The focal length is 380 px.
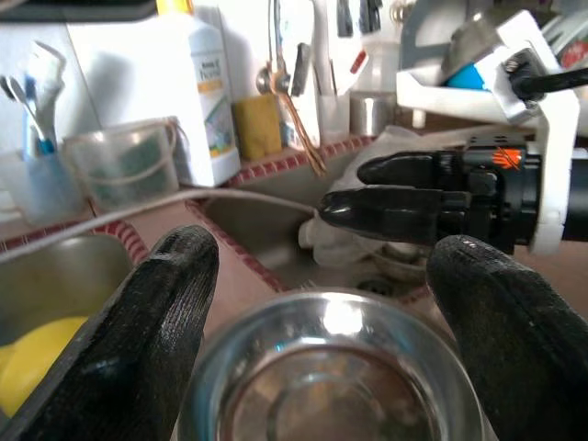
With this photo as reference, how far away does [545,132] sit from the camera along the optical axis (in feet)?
0.560

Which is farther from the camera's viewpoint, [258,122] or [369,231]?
[258,122]

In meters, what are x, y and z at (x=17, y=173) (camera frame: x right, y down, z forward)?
(-0.301, -0.048, 0.397)

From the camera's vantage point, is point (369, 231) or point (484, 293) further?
point (369, 231)

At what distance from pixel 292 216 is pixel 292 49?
0.251m

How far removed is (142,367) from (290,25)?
56.6 cm

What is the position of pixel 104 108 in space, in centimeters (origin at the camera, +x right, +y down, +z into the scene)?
(-24.8, -14.1, 47.4)

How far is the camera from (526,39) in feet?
0.526

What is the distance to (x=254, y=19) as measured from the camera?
1.794ft

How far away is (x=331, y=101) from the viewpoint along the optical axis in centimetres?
60.0

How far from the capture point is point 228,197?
49.8 centimetres

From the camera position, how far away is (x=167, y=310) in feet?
0.218

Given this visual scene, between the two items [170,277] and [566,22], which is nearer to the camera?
[170,277]

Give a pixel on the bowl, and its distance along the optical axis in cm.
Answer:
[332, 387], 20.5 cm

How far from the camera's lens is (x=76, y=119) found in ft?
1.515

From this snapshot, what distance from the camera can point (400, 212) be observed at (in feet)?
0.632

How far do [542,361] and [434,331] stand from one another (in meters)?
0.150

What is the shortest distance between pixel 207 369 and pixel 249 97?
0.450 m
